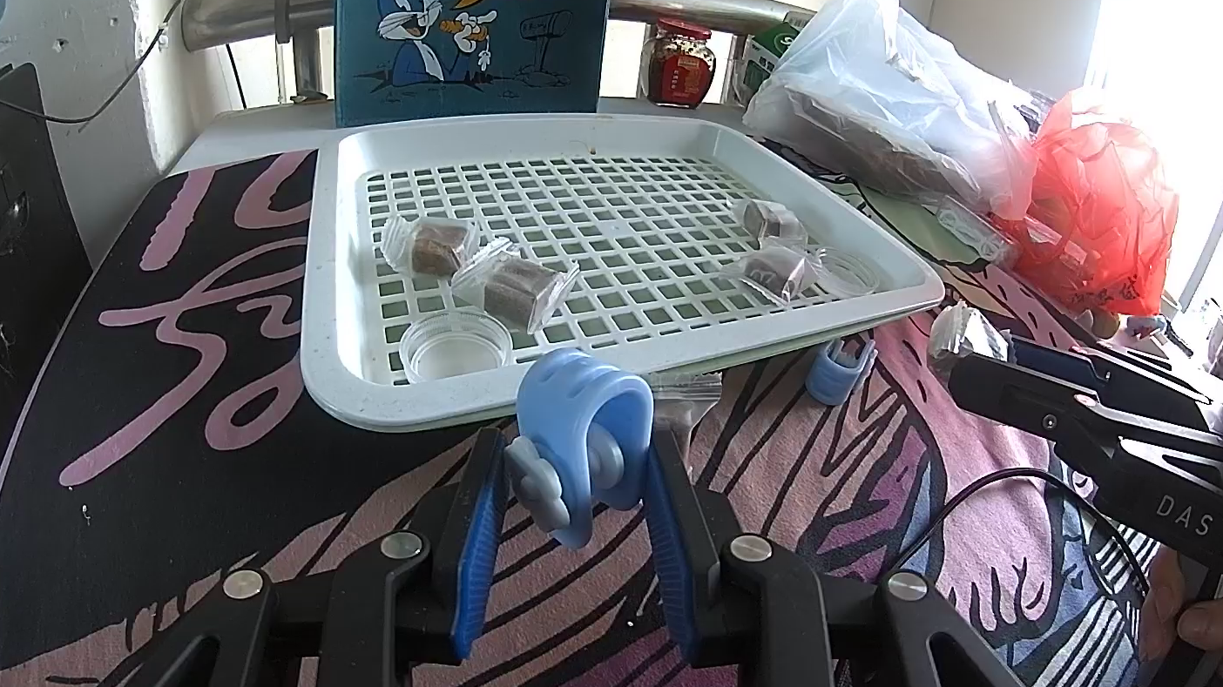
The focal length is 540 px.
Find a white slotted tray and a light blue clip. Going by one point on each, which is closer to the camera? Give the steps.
White slotted tray: pixel (359, 385), depth: about 15.2 cm
Light blue clip: pixel (581, 420), depth: about 9.8 cm
Depths: 9.8 < 15.2
Closer: light blue clip
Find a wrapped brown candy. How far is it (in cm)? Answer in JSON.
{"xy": [964, 333], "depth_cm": 14.1}
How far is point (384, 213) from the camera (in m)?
0.285
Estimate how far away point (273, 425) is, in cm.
17.4
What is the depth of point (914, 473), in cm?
18.6
